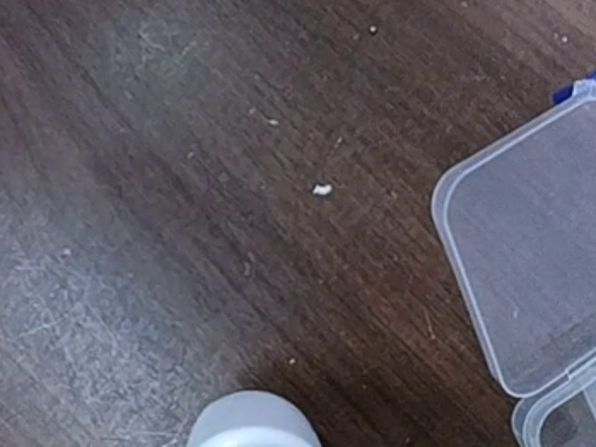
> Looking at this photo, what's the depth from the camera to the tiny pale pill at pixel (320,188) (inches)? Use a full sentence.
Looking through the camera, the tiny pale pill at pixel (320,188) is about 6.3 inches away.
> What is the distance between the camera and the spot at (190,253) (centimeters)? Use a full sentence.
The distance between the lens and the spot at (190,253) is 15.9 centimeters.
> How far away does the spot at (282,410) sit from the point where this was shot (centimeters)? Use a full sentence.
The spot at (282,410) has a depth from the camera of 11.6 centimeters.
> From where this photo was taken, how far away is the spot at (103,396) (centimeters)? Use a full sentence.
The spot at (103,396) sits 15.4 centimeters from the camera.
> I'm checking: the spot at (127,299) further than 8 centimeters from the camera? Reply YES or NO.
YES
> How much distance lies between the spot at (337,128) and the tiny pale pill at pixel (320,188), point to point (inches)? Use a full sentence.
The actual distance between the spot at (337,128) and the tiny pale pill at pixel (320,188) is close to 0.7 inches.
